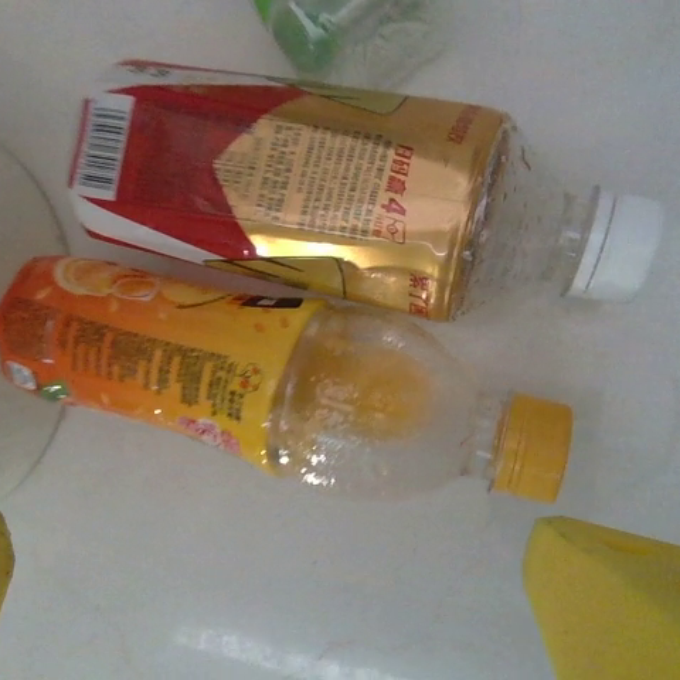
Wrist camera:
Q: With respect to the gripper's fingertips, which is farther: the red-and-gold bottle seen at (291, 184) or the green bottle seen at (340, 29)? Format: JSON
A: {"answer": "green bottle"}
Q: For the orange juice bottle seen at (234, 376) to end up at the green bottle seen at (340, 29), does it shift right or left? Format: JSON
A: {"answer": "right"}
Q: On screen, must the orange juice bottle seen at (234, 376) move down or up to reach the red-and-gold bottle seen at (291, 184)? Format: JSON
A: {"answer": "up"}
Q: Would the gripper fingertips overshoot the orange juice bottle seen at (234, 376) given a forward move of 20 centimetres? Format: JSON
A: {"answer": true}
